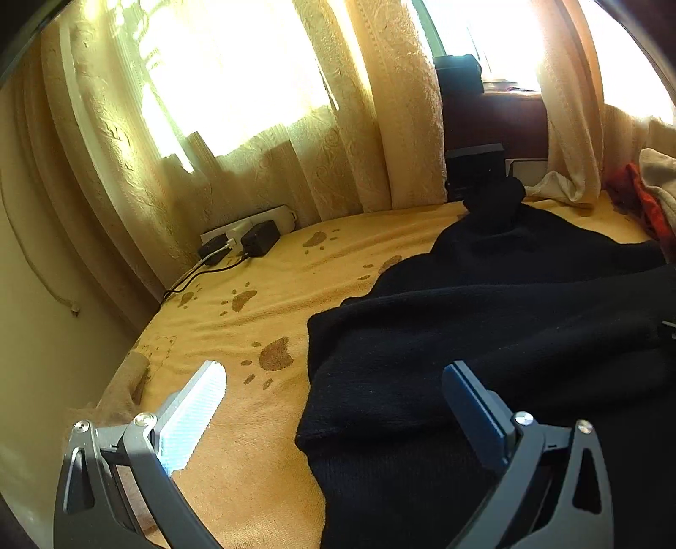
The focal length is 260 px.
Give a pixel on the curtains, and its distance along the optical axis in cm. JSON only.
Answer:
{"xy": [338, 127], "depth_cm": 29.4}

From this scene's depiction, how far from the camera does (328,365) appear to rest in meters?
0.174

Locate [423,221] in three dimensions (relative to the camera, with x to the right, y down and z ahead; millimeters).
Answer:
(127, -93, 340)

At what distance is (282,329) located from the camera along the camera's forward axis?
278mm

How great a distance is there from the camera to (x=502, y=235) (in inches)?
8.77

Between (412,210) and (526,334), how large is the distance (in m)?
0.269

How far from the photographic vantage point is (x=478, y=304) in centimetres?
17.7

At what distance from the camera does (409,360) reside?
0.164 metres

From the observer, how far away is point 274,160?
0.395 metres

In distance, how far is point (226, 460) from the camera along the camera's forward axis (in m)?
0.170

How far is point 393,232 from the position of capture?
338 mm

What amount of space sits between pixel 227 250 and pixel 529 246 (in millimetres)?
514

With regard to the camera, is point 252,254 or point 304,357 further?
point 252,254

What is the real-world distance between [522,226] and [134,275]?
0.991 meters

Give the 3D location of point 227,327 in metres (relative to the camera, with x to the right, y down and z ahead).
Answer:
(-0.137, 0.053, 0.317)

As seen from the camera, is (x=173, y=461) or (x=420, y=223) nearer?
(x=173, y=461)

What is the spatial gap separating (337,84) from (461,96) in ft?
0.555

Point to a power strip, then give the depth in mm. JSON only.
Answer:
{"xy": [284, 219], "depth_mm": 474}

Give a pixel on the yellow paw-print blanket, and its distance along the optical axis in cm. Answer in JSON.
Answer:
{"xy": [254, 304], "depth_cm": 33.4}

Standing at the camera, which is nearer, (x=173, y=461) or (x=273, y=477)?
(x=173, y=461)
